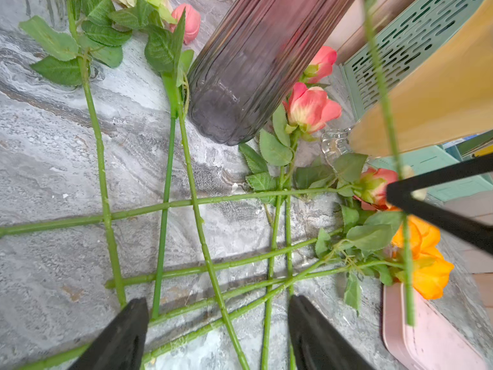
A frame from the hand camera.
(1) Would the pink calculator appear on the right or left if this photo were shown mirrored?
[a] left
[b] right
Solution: a
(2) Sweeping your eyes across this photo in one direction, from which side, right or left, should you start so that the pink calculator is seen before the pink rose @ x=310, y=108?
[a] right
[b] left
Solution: a
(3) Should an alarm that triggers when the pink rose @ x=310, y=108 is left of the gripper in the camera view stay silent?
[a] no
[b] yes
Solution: b
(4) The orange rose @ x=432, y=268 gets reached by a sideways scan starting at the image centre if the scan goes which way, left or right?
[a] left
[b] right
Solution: b
